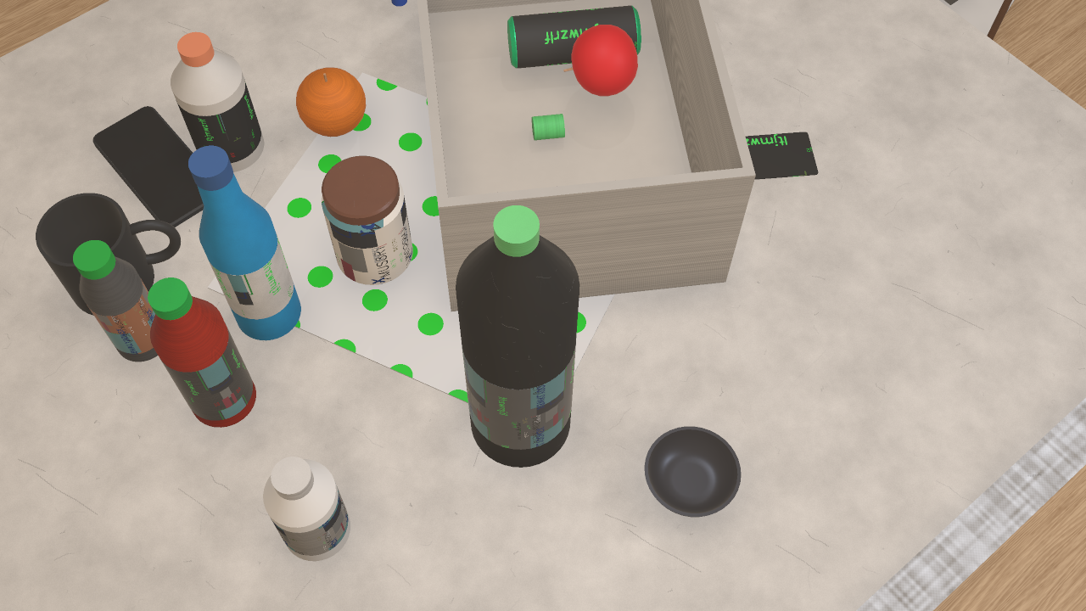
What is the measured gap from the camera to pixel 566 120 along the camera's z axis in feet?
3.90

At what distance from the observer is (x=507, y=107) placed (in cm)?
119.6

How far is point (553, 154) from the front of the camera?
1167 mm

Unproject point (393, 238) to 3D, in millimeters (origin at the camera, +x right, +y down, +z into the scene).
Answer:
(-134, -59, 1038)

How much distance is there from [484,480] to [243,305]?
25.7cm

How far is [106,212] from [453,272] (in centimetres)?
32.5

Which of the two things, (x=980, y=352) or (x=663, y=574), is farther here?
(x=980, y=352)

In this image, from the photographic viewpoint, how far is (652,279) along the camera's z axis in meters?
1.08

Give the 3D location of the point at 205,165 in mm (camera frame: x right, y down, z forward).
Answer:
(-254, -106, 876)

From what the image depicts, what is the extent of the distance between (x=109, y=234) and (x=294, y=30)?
31.4 cm

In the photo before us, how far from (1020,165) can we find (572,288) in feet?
1.96

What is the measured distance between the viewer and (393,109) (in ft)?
3.93

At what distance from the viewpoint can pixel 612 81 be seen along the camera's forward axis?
1139mm

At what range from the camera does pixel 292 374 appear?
1048mm

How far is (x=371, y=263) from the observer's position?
1054 millimetres

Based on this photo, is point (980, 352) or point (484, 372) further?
point (980, 352)

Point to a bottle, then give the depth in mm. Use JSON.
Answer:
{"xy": [215, 101], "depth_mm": 1069}

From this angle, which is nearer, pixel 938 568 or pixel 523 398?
pixel 938 568
